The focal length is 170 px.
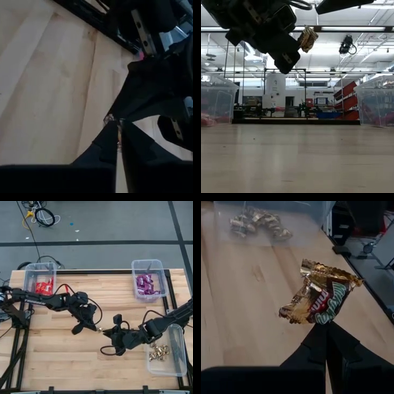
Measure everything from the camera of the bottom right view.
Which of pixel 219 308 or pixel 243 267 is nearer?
pixel 219 308

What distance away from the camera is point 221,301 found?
26.9 centimetres

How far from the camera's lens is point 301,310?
100 millimetres

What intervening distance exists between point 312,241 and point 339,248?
0.304 ft

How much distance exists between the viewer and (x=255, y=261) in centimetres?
34.8

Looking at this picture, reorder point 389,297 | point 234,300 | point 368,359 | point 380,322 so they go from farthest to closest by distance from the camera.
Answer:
point 389,297 > point 380,322 > point 234,300 > point 368,359

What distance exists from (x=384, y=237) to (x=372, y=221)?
3476 millimetres

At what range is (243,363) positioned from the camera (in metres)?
0.224

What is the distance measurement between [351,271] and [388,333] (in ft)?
0.574

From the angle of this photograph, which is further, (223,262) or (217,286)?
(223,262)

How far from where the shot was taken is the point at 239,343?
0.238 meters

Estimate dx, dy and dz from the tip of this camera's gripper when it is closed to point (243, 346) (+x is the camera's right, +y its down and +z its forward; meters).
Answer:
(-0.088, 0.046, 0.129)

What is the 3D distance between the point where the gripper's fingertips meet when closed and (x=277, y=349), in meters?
0.158

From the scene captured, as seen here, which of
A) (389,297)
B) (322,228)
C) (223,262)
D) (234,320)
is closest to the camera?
(234,320)

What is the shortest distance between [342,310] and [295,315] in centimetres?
26.0

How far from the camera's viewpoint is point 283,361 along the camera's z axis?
0.243 m

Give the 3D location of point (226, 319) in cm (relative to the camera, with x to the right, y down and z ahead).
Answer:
(-10.2, 3.1, 25.4)

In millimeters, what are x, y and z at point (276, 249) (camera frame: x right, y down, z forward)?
(-46, -108, 395)

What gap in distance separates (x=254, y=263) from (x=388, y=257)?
2744 millimetres

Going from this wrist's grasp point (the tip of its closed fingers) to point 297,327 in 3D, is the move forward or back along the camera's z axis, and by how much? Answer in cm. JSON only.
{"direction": "forward", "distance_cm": 17.6}

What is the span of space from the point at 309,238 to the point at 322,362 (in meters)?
0.398

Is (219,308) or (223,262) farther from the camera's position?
(223,262)

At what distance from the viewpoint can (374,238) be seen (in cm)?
225.5

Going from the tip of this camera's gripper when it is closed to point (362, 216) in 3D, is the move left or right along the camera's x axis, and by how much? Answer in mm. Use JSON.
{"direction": "right", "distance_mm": 23}

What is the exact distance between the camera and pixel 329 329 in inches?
3.57

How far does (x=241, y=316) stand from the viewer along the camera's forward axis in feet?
0.867

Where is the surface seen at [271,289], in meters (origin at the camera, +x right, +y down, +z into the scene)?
(-0.046, -0.014, 0.316)
